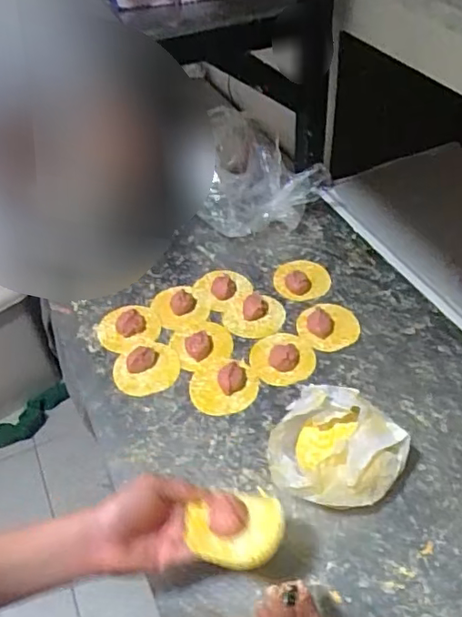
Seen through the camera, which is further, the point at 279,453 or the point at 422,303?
the point at 422,303

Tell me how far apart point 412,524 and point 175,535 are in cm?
24.4

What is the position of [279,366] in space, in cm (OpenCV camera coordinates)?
(6.2, 7.3, 70.9)

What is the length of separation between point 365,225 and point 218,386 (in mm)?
400

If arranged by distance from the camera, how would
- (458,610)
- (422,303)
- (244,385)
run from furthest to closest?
1. (422,303)
2. (244,385)
3. (458,610)

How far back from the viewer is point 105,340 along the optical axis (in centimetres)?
76.5

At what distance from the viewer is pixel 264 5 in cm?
79.3

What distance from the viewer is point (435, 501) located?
575mm

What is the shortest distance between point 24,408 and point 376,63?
4.299ft

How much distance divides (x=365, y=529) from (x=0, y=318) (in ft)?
3.87

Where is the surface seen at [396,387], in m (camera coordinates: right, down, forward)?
(0.203, 0.097, 0.682)

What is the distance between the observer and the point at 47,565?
0.43 m

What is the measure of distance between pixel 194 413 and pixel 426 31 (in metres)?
0.55

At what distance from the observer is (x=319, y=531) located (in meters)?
0.56

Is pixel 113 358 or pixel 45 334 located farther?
pixel 45 334

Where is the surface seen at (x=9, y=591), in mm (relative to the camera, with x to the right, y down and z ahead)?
(-167, 214, 429)

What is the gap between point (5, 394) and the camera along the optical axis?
62.32 inches

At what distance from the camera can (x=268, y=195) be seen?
2.985ft

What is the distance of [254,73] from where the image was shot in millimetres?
846

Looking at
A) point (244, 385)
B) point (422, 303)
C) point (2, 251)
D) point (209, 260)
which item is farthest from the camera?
point (2, 251)

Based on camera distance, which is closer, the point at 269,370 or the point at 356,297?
the point at 269,370

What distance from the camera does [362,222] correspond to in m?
0.92

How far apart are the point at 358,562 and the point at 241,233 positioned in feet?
1.66
